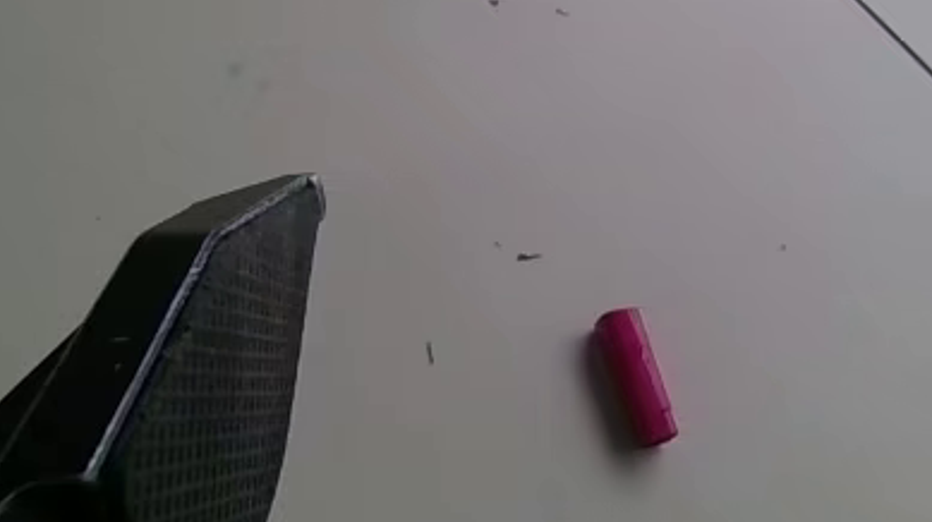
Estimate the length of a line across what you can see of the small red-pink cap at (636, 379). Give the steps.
True size ≈ 3.1 cm
Opposite edges: (611, 311), (660, 441)
Size in pixels = √((660 − 611)² + (441 − 311)²) = 139 px
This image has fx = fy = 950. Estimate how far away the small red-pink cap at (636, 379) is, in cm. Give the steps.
Depth = focal length × true size ÷ size in pixels = 950 × 3.1 ÷ 139 = 21.2 cm
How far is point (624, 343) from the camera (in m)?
0.215
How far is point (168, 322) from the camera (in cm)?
6.7
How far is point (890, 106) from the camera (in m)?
0.305
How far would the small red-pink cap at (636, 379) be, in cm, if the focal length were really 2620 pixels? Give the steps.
Depth = focal length × true size ÷ size in pixels = 2620 × 3.1 ÷ 139 = 58.4 cm
